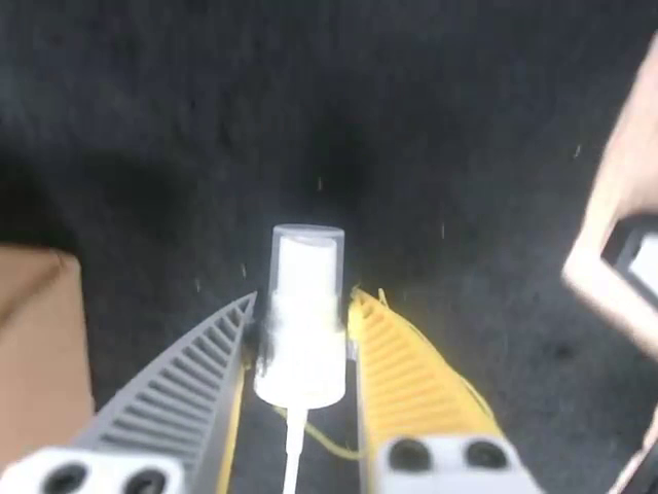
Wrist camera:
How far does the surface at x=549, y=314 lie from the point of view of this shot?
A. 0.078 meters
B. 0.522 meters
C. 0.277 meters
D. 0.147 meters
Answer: D
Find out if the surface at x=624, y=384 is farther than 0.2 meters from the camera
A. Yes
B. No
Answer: B
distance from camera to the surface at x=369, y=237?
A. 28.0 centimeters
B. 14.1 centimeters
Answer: B
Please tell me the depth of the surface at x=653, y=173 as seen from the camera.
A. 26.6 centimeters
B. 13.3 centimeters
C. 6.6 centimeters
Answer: B
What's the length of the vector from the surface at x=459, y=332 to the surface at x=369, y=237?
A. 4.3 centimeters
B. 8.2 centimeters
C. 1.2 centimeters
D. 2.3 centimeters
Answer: A
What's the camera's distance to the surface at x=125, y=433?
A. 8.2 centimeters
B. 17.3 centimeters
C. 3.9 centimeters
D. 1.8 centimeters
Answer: A
